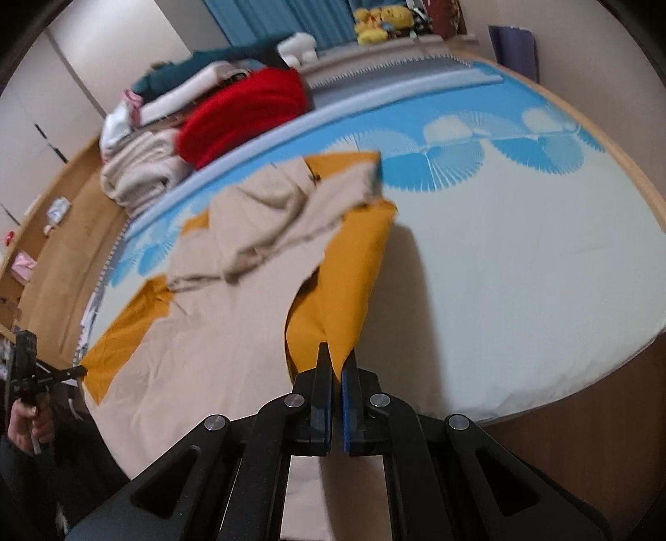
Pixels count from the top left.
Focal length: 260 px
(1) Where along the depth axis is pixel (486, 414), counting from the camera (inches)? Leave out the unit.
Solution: 9
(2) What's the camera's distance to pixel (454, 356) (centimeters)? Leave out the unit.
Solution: 27
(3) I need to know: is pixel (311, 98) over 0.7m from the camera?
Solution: Yes.
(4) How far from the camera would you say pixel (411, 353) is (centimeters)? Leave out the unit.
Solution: 29
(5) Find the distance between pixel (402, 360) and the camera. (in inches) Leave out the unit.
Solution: 11
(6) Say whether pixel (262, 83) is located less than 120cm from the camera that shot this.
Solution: Yes.
